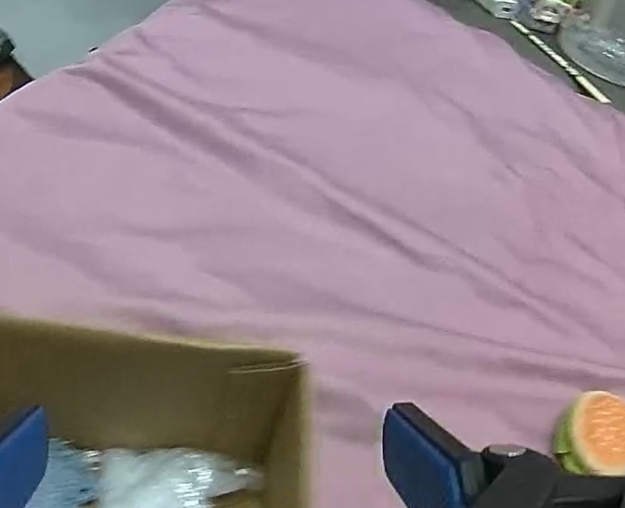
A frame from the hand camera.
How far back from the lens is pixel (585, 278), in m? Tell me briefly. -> The z-distance from the camera to pixel (585, 278) is 0.423 metres.
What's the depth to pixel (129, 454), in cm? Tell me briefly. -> Relative to the camera, pixel (129, 454) sits at a depth of 27.1 centimetres.
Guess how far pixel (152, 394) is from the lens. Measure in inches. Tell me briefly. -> Looking through the camera, pixel (152, 394) is about 9.8 inches away.
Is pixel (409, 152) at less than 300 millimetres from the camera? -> Nope
